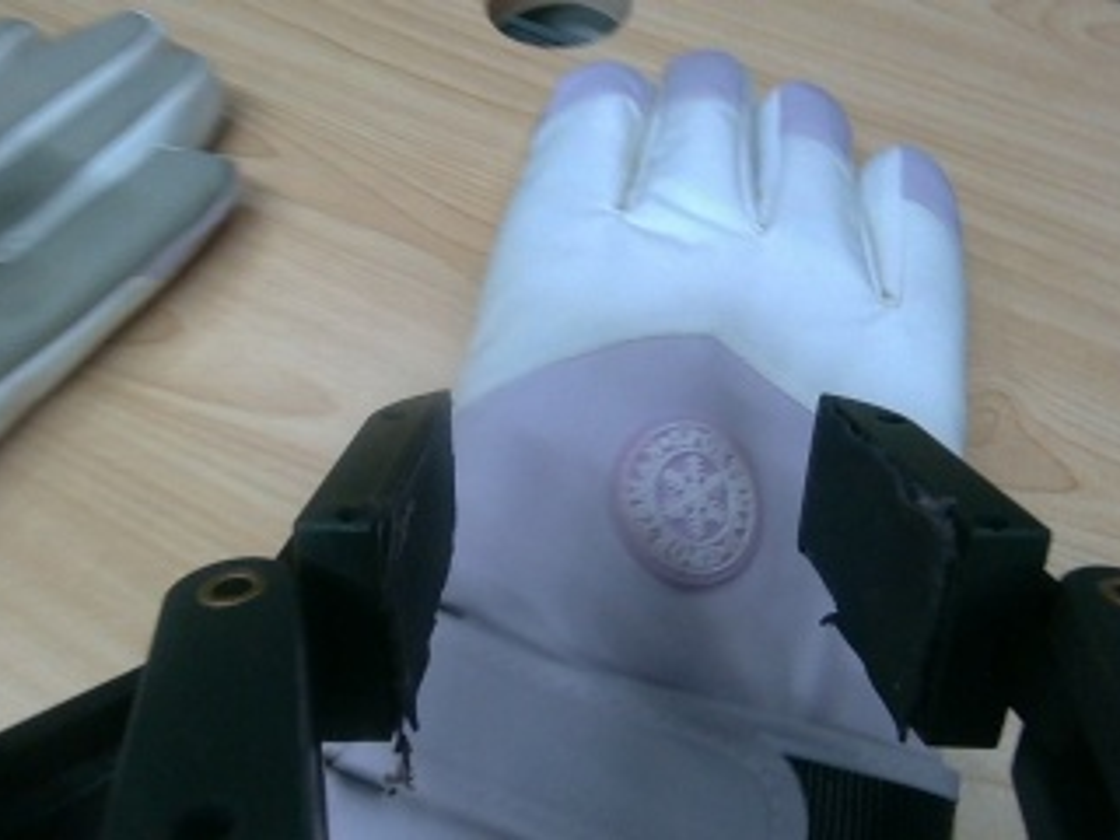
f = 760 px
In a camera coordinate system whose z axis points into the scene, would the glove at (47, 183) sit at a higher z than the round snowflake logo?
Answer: Yes.
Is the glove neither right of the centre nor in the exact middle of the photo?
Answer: Yes.
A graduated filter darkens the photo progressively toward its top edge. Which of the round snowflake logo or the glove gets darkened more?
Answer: The glove.
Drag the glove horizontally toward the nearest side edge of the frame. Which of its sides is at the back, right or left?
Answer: Right.
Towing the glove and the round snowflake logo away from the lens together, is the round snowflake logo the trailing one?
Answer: Yes.
